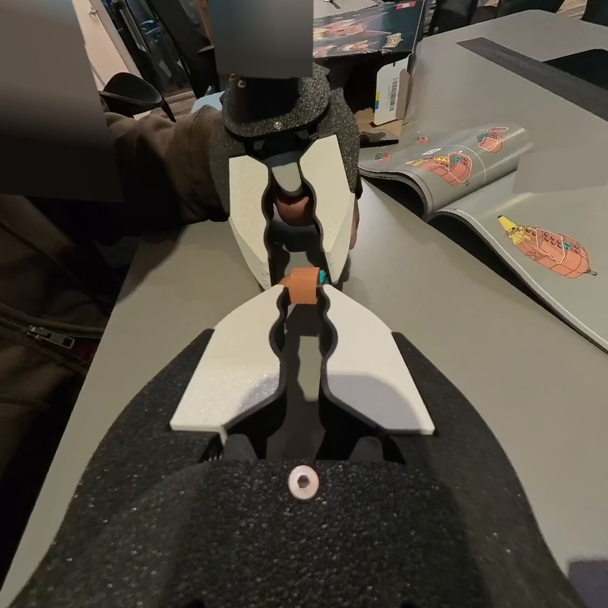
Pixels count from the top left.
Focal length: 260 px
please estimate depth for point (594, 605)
4.3in
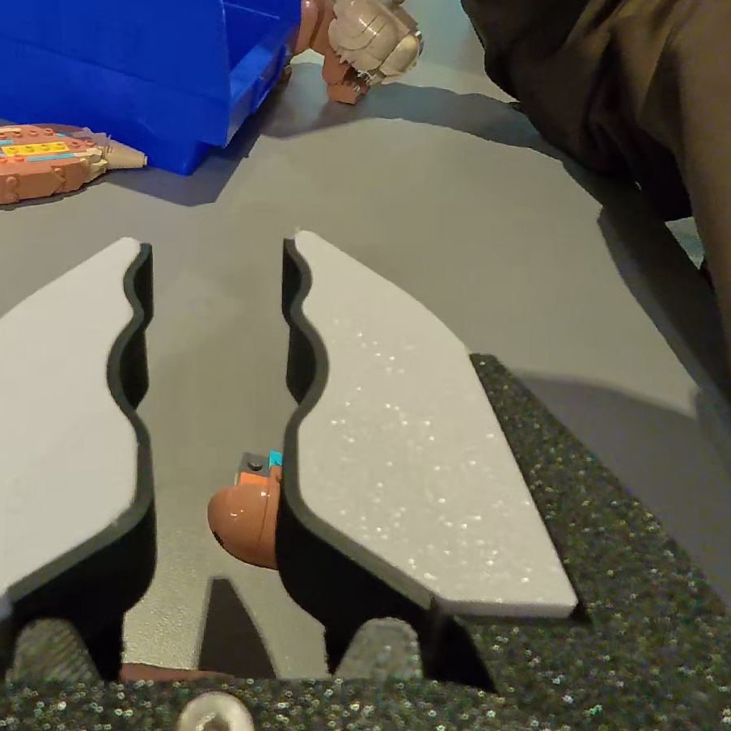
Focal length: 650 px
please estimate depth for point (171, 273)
11.0in
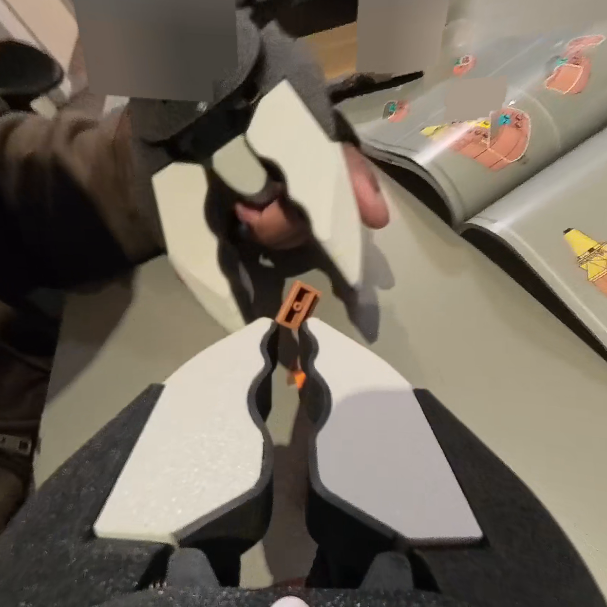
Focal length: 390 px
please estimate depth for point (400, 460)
3.0in
